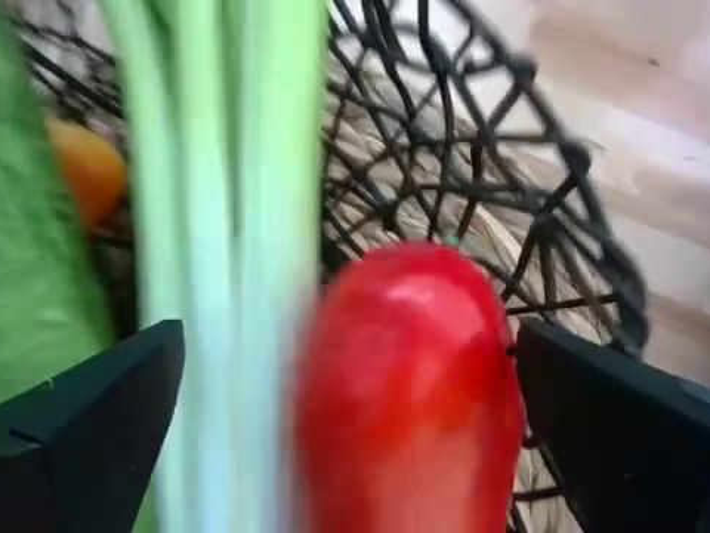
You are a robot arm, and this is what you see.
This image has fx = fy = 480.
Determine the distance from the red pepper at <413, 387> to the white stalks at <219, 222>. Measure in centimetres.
6.2cm
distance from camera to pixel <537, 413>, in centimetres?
10.0cm
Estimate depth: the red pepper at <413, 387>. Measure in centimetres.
10.7cm
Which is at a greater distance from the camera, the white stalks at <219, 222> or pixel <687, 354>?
pixel <687, 354>
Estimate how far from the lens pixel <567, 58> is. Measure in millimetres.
250mm
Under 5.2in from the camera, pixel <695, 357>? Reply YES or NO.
NO
